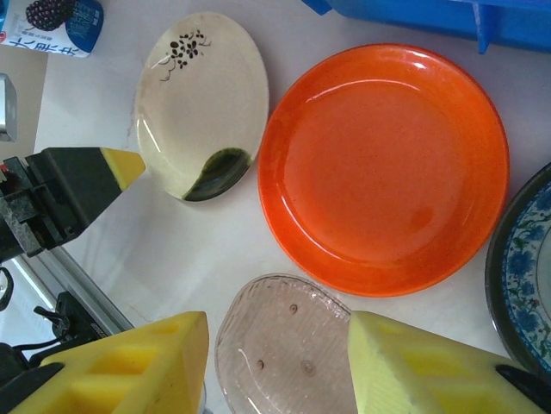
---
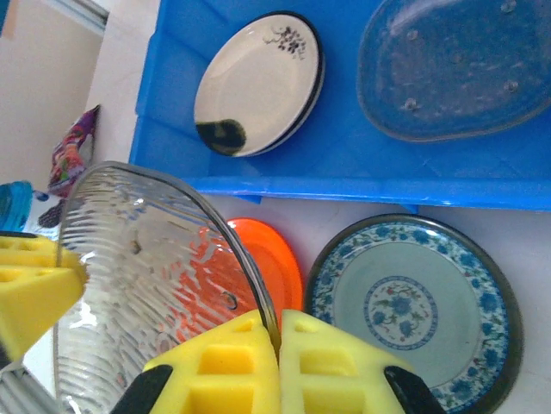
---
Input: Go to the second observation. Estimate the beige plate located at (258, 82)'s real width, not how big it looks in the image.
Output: 15.2 cm
